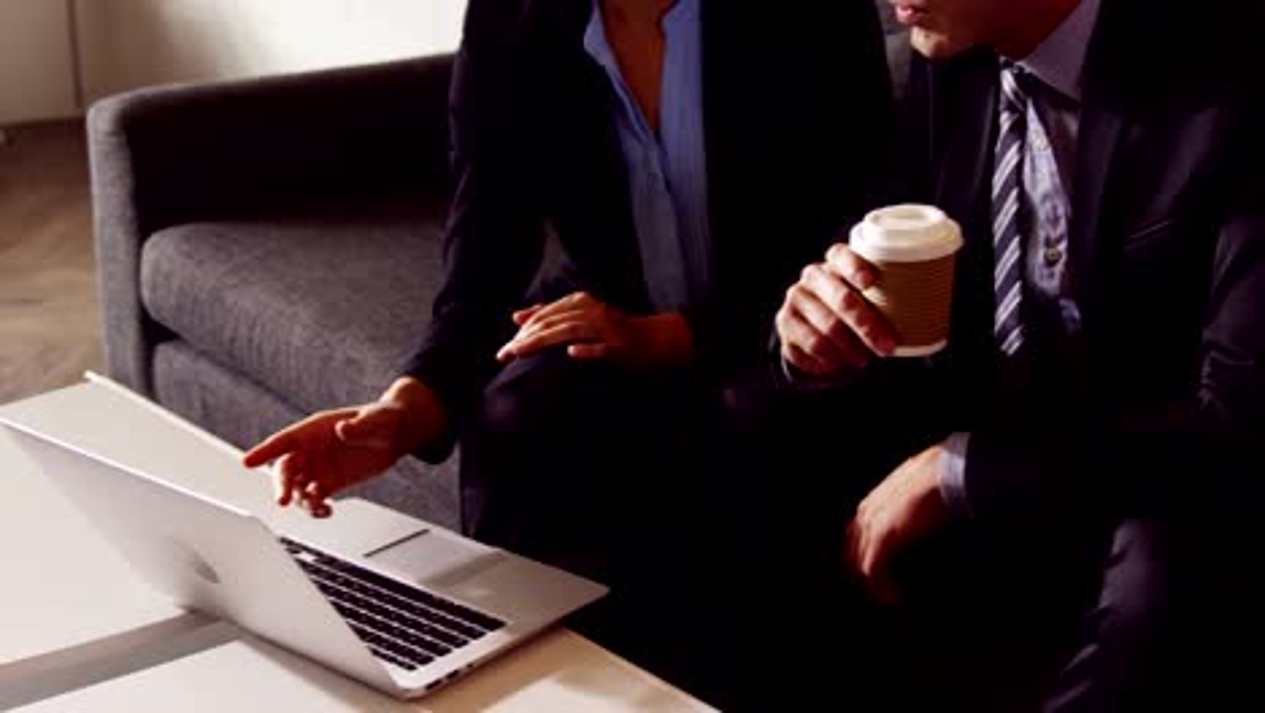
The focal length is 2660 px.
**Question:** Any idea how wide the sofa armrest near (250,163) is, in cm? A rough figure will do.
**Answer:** Around 18 centimeters.

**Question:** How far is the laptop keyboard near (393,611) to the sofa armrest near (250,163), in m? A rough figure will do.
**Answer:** Around 1.51 meters.

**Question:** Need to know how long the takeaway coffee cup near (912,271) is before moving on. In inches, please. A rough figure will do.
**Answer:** Around 4 inches.

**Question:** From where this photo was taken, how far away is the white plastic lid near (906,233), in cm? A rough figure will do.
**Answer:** Around 192 centimeters.

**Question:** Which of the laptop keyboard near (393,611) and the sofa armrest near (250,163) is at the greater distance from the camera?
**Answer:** The sofa armrest.

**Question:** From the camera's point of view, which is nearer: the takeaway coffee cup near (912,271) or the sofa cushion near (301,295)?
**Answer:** The takeaway coffee cup.

